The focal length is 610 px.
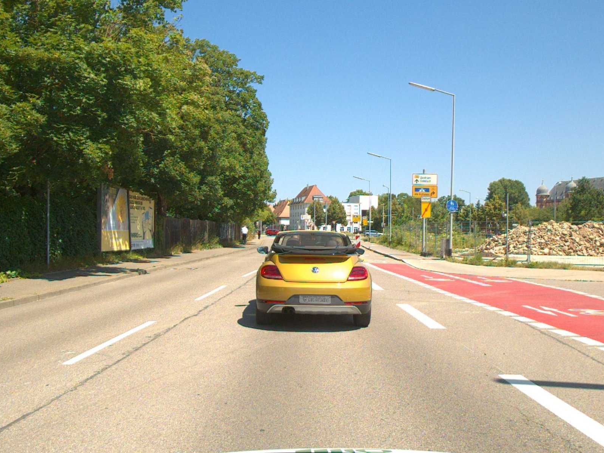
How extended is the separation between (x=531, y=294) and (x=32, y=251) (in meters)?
13.9

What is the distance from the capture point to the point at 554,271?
80.8ft

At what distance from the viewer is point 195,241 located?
39.1 m

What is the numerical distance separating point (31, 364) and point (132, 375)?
4.90 feet

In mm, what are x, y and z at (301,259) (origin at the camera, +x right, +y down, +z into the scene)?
(0, 434, 8501)

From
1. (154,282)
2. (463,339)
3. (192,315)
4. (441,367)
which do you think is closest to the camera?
(441,367)

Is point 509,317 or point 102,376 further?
point 509,317

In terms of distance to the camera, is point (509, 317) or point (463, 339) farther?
point (509, 317)

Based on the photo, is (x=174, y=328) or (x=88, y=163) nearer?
(x=174, y=328)

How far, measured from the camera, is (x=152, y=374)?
6.50 meters

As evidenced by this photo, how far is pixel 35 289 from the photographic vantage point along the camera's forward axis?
14934 millimetres

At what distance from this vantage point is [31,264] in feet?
60.1

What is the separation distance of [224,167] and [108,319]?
2662 cm

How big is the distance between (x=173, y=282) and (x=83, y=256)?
528 cm

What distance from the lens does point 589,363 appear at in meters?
7.24

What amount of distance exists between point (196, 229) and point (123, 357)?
34.7m

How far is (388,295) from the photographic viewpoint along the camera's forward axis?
14.7 m

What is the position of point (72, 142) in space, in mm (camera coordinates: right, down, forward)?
(-5764, -2023, 15384)

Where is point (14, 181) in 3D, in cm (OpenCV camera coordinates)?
(-722, -109, 1539)

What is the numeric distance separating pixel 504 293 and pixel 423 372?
9360mm

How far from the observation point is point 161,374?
21.0ft

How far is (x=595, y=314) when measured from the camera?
11.6 meters

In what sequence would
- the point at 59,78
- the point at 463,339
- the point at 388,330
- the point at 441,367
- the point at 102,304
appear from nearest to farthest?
the point at 441,367 → the point at 463,339 → the point at 388,330 → the point at 102,304 → the point at 59,78
